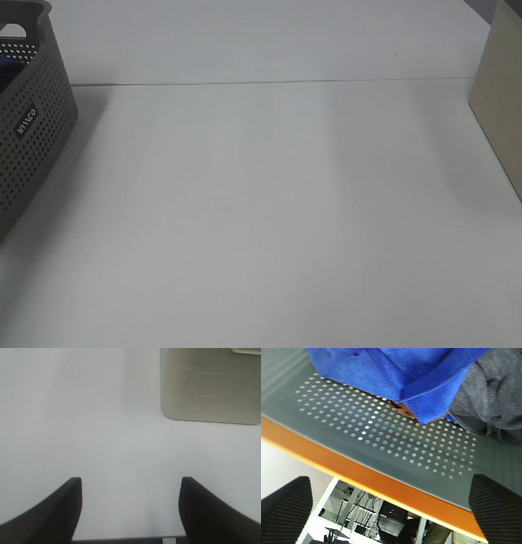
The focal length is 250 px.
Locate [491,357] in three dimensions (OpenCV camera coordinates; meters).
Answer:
(0.086, -0.074, 0.214)

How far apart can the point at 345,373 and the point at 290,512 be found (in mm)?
200

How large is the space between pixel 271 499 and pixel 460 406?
214 mm

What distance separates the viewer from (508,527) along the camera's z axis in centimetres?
9.0

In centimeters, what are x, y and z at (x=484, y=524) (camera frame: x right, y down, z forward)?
(4.0, 3.4, 10.6)

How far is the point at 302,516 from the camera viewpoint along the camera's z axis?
0.355 ft

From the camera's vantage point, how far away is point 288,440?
0.223 m

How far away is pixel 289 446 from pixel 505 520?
186 mm

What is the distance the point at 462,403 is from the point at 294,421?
0.167m

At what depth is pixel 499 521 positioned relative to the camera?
0.096m

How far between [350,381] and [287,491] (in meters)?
0.194

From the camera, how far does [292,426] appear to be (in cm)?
23.2

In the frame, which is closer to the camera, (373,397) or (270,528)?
(270,528)

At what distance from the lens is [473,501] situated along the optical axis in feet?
0.379

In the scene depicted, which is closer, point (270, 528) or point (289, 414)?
point (270, 528)

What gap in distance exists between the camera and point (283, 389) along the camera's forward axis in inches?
9.95

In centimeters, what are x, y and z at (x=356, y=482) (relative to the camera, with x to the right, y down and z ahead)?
(-3.0, 3.3, 21.7)

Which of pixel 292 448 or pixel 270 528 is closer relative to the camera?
pixel 270 528

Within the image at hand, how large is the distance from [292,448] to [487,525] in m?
0.175

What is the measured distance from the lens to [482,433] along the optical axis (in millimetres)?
280

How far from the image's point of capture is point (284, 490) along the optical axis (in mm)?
99
